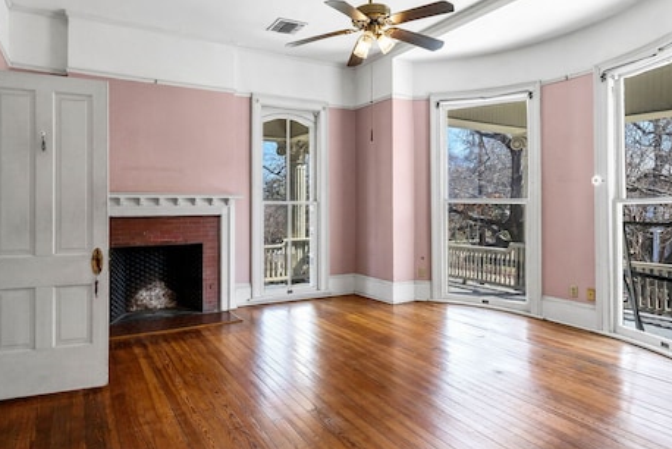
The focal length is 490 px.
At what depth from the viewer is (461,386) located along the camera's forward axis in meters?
3.40

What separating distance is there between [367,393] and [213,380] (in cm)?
108

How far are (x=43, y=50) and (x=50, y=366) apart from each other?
3.18 metres

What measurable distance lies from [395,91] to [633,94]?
2.50 metres

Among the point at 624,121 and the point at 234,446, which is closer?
the point at 234,446

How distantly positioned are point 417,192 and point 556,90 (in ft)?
6.39

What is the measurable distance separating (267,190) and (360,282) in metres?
1.78

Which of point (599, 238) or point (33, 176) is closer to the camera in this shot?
point (33, 176)

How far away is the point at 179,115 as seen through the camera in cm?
524

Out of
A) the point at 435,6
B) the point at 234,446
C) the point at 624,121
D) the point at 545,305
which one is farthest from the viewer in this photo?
the point at 545,305

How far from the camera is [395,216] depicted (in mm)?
5992

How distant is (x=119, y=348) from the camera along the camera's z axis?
422 cm

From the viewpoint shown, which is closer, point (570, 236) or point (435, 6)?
point (435, 6)

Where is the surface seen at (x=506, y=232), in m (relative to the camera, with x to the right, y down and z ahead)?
(1.96, 0.08, 5.68)

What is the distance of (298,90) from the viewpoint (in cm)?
614

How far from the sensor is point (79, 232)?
322cm

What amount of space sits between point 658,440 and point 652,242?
2.18m

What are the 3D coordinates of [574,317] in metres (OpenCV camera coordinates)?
(2.37, 0.92, 5.01)

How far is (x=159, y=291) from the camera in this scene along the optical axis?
5.49m

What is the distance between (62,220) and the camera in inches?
125

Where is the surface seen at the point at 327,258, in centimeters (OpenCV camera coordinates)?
(-11, 45, 646)

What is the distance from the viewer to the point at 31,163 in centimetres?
307

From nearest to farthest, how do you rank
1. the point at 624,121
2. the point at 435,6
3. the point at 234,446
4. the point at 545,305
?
1. the point at 234,446
2. the point at 435,6
3. the point at 624,121
4. the point at 545,305
